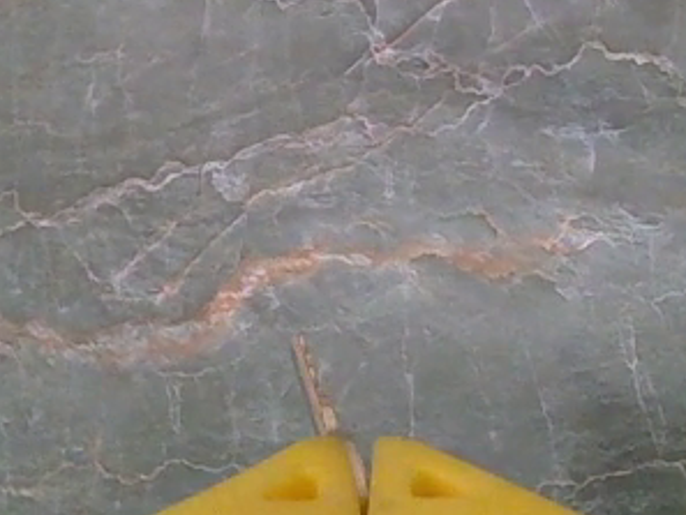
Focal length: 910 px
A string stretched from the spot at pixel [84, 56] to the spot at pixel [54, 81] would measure 1.1 centimetres.
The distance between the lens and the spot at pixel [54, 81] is 24.1 centimetres.
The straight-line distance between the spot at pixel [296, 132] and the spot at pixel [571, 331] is 7.7 centimetres.
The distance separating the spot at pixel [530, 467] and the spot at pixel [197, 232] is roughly 9.2 centimetres.
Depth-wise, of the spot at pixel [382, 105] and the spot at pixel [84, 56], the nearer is the spot at pixel [382, 105].
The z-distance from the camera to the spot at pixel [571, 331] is 17.9 centimetres.
